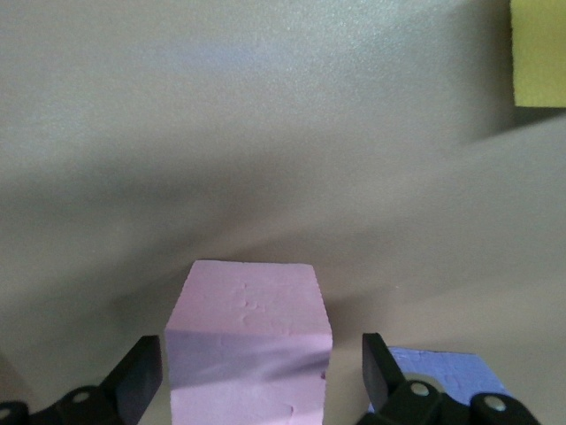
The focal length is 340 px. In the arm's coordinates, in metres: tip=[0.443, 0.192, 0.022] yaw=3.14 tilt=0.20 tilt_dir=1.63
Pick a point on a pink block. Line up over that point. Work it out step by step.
Pink block: at (248, 336)
Going straight down, the gripper lands at: (262, 338)
Error right in the picture ≈ -0.003 m
Error up in the picture ≈ 0.025 m
Picture right, in the arm's axes = (cos(yaw), sin(yaw)) = (cos(3.14), sin(3.14)) = (-1.000, 0.002)
Picture up, in the arm's axes = (-sin(yaw), cos(yaw)) = (-0.002, -1.000)
Move = error right × picture right + error up × picture up = -0.003 × (-1.000, 0.002) + 0.025 × (-0.002, -1.000) = (0.003, -0.025) m
Goal = tip + move = (0.443, 0.192) + (0.003, -0.025) = (0.446, 0.167) m
Distance to move = √(0.003² + (-0.025)²) = 0.025 m
Lined up already (within 0.02 m)? 0.025 ≥ 0.02, so no
